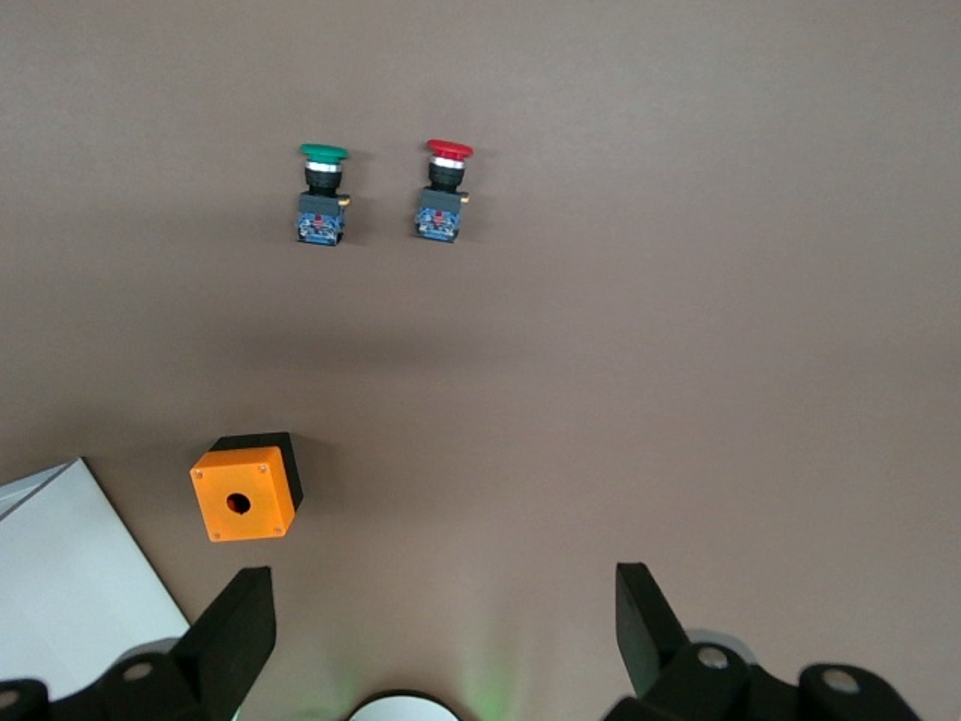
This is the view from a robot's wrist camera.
To tow the orange box located at (248, 490) toward the nearer side edge of the picture, do you pull it left?
1: no
2: yes
Answer: 2
Where should a robot be, right or left of the orange box located at (248, 490), to pull it away from the side edge of the picture it's nearest?
1: left
2: right
Answer: 2
